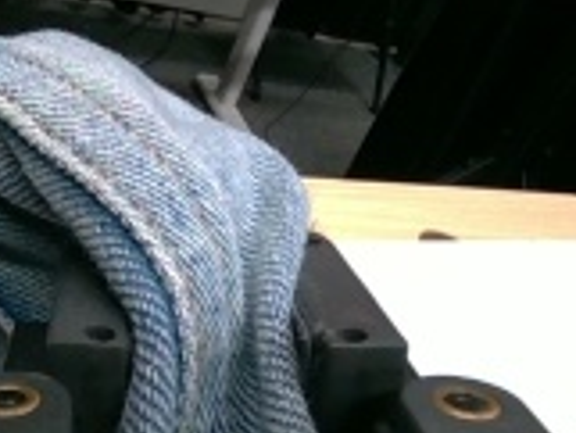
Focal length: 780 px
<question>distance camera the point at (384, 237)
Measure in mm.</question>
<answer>Roughly 589mm.</answer>
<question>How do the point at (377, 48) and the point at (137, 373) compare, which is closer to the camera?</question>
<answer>The point at (137, 373).</answer>
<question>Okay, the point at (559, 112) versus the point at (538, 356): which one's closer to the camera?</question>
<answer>The point at (538, 356).</answer>
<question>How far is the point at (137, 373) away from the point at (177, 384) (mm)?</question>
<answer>Roughly 4mm.</answer>
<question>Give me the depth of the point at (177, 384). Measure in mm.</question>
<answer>Roughly 79mm.</answer>
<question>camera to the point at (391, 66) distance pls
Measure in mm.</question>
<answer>Roughly 2533mm.</answer>
